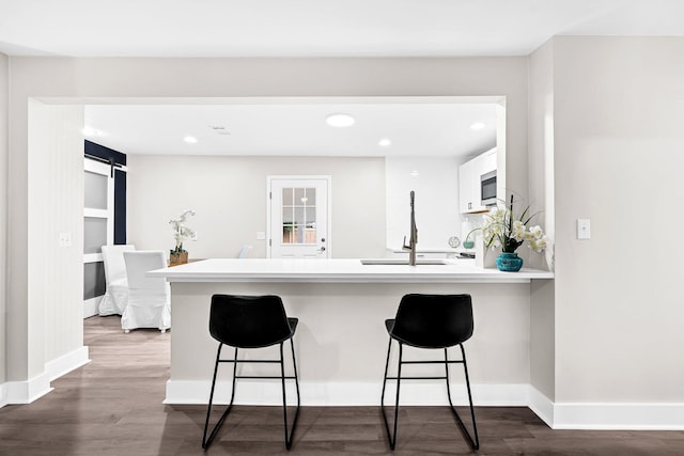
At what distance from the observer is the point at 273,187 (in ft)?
20.0

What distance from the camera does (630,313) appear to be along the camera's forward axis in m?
2.32

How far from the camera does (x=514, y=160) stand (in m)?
2.61

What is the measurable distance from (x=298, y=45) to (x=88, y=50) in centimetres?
134

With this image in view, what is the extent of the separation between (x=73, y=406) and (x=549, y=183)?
3.28 m

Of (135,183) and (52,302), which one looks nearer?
(52,302)

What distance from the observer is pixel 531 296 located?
102 inches

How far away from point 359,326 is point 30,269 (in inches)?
87.0

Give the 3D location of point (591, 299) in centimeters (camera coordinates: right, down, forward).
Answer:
(145, 42, 233)

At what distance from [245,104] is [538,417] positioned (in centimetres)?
274

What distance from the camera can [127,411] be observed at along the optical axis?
2498 millimetres

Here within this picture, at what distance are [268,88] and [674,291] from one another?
2.73 metres

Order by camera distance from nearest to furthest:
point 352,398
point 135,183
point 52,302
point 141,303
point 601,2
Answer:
point 601,2, point 352,398, point 52,302, point 141,303, point 135,183

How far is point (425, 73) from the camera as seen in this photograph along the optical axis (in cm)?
261

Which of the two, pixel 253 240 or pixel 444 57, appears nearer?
pixel 444 57

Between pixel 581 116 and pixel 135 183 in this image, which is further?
pixel 135 183

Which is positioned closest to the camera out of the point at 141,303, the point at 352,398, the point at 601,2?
the point at 601,2

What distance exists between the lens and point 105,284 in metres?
5.36

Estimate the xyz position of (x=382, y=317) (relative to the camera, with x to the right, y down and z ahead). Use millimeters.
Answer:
(260, 583, 2604)

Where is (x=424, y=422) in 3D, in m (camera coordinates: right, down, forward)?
(0.49, 1.15, 2.38)

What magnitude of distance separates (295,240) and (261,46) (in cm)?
388

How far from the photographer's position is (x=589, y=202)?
232 centimetres

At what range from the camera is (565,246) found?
7.65 feet
